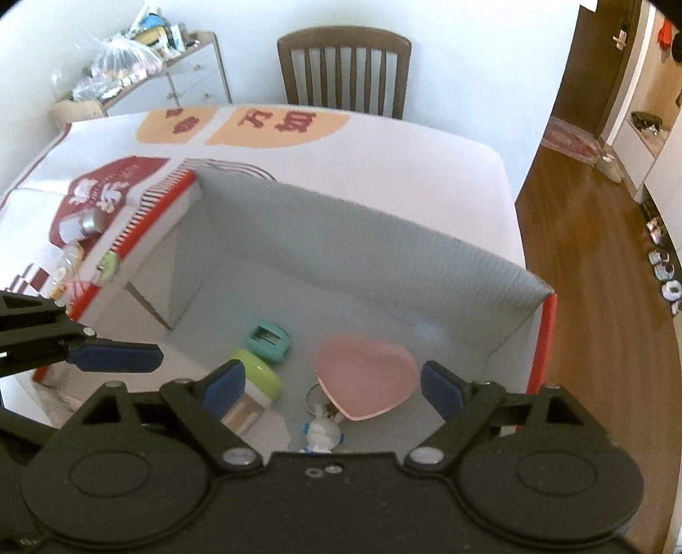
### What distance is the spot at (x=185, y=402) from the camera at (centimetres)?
7.4 cm

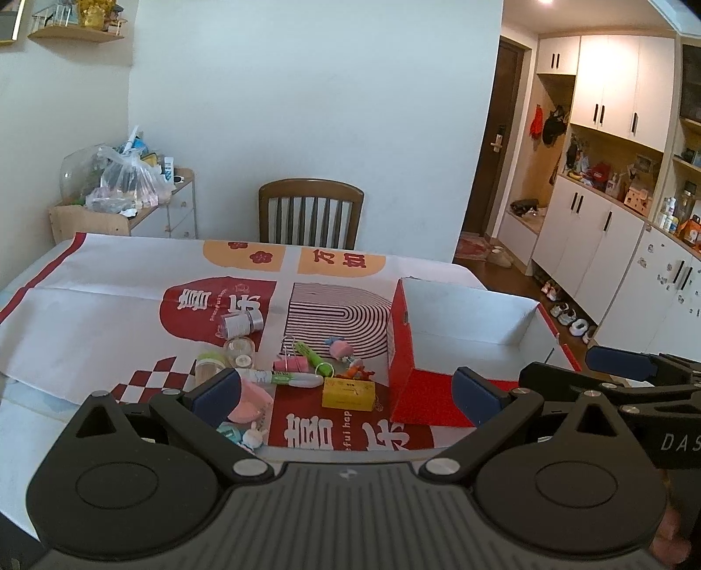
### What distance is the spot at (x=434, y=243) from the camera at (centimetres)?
159.4 cm

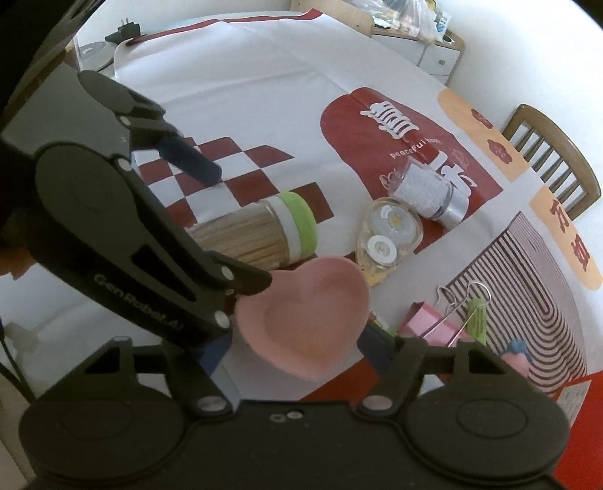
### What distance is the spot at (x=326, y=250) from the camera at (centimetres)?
20.7 cm

